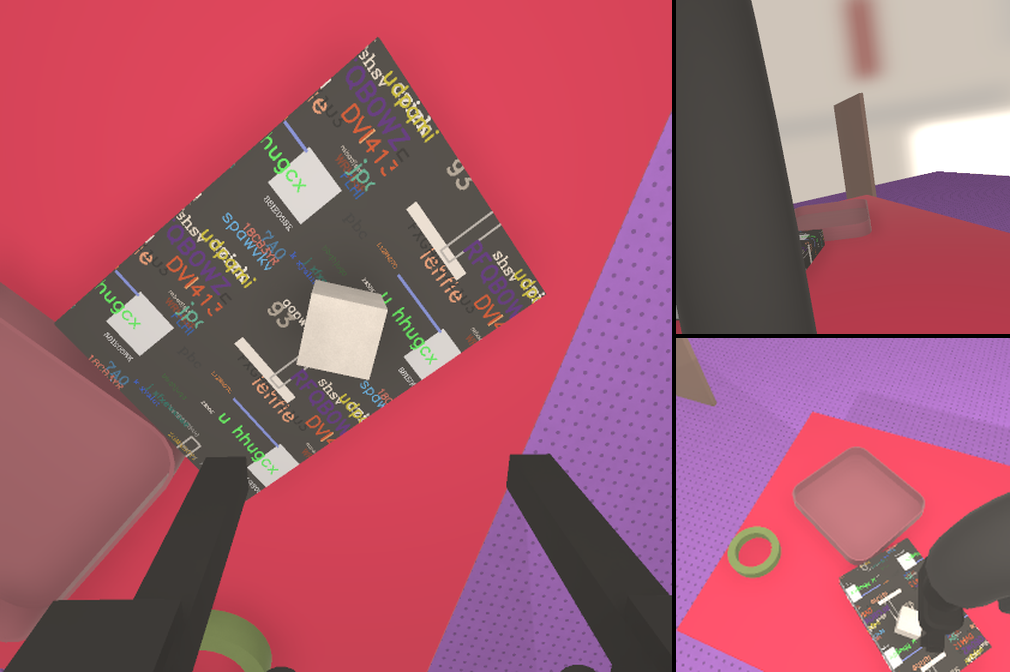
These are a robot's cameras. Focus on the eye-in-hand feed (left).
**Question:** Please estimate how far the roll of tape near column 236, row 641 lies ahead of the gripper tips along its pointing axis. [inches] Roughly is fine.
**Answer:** around 7 inches

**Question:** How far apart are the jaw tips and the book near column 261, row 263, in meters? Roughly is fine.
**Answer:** around 0.16 meters

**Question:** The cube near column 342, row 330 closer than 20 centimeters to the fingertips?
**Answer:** yes

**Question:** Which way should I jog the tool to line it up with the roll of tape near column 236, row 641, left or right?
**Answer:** left

